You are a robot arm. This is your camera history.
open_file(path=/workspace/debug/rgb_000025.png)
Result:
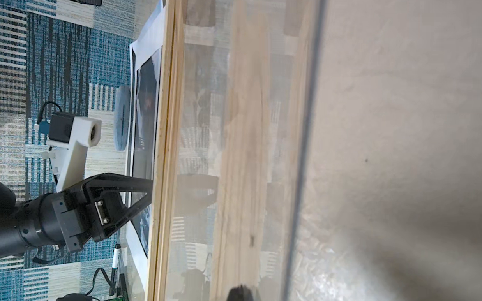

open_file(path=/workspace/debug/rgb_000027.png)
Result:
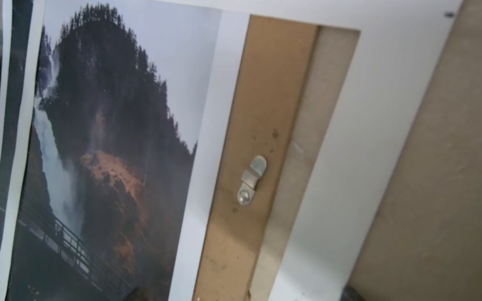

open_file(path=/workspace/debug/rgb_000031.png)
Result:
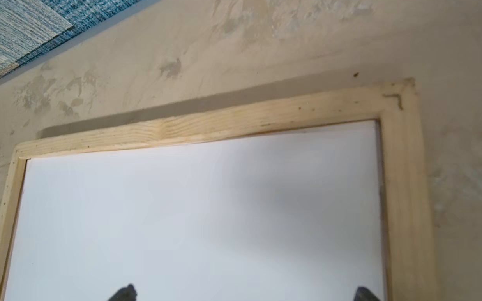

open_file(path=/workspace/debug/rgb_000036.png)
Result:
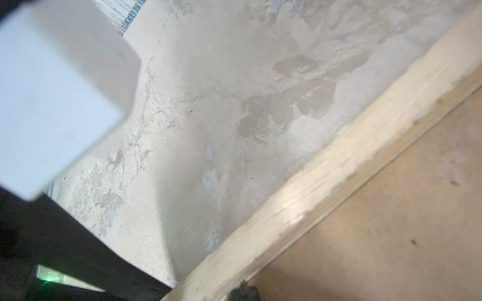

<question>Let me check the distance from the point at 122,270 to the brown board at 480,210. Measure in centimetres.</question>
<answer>~12.7 centimeters.</answer>
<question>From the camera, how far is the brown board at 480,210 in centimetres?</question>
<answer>~7.3 centimeters.</answer>
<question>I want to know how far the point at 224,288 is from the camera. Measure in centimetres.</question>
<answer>~10.3 centimeters.</answer>
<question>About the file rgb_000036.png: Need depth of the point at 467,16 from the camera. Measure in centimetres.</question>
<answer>~8.7 centimeters.</answer>
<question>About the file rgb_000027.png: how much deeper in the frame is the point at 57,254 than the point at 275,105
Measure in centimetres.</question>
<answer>~10.3 centimeters.</answer>
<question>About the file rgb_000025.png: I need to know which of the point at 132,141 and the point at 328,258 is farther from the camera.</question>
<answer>The point at 132,141.</answer>
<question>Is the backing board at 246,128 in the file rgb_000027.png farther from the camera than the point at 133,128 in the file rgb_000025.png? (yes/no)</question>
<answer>No.</answer>
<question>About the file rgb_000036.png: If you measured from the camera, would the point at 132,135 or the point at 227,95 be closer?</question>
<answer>The point at 227,95.</answer>
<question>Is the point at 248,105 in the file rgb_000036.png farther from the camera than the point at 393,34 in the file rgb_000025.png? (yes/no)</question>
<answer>Yes.</answer>
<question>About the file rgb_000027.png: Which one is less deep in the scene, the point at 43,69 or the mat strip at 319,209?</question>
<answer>The mat strip at 319,209.</answer>
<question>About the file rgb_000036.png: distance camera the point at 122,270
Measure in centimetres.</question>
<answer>~11.0 centimeters.</answer>
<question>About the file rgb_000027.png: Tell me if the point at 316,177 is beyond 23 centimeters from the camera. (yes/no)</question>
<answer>No.</answer>
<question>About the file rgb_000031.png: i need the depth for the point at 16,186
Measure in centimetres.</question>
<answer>~25.3 centimeters.</answer>
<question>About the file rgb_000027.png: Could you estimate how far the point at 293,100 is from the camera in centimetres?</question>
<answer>~10.6 centimeters.</answer>
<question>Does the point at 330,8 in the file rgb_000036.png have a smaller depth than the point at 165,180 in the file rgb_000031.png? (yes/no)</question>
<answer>Yes.</answer>
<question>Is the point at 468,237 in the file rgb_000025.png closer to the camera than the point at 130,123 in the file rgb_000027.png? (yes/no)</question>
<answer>Yes.</answer>
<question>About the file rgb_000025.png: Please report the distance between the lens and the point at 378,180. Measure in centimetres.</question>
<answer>~9.3 centimeters.</answer>
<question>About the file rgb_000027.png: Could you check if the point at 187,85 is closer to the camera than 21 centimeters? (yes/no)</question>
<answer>Yes.</answer>
